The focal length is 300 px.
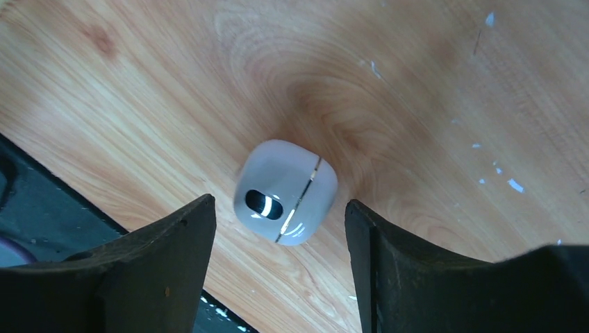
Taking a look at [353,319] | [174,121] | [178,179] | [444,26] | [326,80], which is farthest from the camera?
[353,319]

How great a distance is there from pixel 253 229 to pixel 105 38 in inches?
4.49

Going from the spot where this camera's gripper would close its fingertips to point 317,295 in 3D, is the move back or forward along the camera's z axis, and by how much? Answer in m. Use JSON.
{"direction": "forward", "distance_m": 0.050}

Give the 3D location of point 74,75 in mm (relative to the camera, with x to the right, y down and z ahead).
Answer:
(-114, -47, 155)

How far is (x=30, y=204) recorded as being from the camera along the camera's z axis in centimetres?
22.6

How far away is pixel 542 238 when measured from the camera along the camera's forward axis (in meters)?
0.136

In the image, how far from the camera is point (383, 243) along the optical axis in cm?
8.6

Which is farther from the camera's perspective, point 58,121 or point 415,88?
point 58,121

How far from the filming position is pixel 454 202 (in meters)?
0.138

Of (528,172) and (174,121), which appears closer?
(528,172)

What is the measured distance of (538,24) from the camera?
96 mm

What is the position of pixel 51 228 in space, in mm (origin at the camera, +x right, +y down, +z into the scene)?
(-193, 51, 236)

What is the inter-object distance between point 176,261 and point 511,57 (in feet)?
0.439

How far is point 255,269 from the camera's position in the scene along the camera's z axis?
0.660ft

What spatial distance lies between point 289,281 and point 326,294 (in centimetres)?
2.5

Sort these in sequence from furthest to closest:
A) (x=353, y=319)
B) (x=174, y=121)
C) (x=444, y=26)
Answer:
(x=353, y=319) → (x=174, y=121) → (x=444, y=26)

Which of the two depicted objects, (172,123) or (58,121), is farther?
(58,121)

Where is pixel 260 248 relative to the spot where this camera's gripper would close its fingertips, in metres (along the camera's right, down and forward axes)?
(-0.013, 0.035, 0.039)

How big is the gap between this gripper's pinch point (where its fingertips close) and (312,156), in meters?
0.032

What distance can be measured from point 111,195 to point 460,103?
210 millimetres

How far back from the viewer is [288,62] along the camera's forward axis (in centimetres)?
12.3

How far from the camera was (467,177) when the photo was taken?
0.425ft

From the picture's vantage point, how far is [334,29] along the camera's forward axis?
4.43 inches

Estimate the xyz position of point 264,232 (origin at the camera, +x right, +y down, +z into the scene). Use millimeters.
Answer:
(-12, 31, 138)

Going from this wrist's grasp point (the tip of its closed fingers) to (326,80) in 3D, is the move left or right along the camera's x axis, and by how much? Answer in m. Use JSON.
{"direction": "right", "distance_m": 0.020}

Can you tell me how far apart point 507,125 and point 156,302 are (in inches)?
5.39

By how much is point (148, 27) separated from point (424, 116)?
12.5cm
